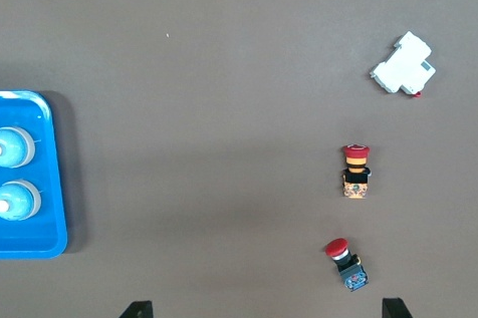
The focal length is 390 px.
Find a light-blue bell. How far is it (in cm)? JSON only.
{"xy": [8, 147], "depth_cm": 57.0}
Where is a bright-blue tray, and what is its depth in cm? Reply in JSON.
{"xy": [40, 236], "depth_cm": 63.4}
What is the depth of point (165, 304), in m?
0.655
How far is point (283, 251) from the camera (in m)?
0.630
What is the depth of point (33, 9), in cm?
57.4
